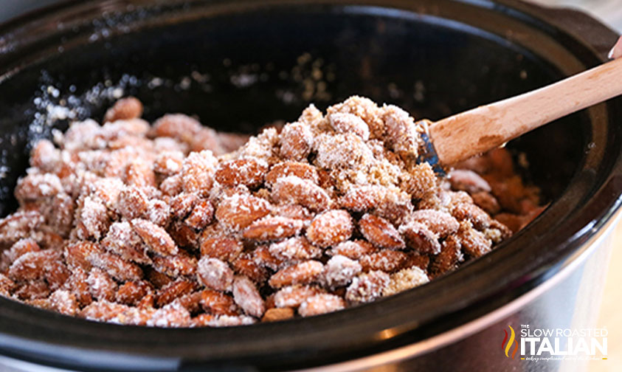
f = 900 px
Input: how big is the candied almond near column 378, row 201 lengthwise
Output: approx. 1.0 inches
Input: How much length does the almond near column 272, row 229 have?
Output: approx. 0.8 inches
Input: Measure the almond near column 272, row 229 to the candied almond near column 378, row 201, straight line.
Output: approx. 1.6 inches
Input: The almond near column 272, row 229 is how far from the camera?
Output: approx. 12.4 inches
